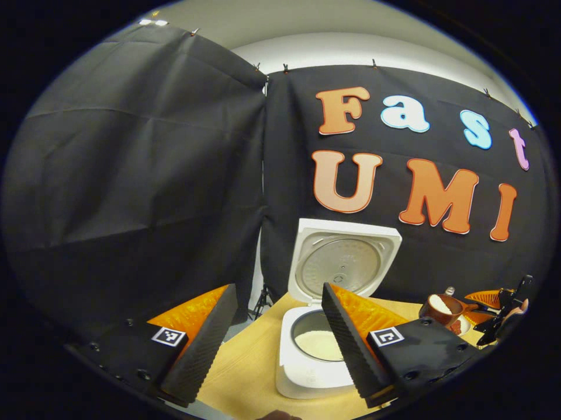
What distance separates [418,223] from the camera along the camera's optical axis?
65.5 cm

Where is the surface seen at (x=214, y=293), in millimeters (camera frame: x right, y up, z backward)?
(-50, -73, -123)

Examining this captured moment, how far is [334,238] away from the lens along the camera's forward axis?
359mm

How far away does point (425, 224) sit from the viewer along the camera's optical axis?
636 millimetres

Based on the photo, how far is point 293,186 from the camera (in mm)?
1028

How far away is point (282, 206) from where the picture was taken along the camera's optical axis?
3.523ft

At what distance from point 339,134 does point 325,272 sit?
76.7 centimetres

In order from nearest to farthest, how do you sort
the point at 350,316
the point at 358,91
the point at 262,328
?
the point at 350,316, the point at 262,328, the point at 358,91

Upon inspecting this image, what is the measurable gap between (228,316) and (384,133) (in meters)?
0.941

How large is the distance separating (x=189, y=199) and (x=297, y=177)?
594mm

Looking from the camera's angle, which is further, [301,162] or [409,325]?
[301,162]

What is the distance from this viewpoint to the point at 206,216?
2.399 ft

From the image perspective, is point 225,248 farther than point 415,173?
Yes

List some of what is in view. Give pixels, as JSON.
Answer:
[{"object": "white rice cooker", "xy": [313, 356]}]

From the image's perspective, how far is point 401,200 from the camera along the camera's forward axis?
2.277 feet

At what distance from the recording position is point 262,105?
1035 millimetres

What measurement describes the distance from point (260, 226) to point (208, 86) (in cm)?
91.9

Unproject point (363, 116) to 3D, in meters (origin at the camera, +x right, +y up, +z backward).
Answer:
(0.412, 0.530, -0.760)
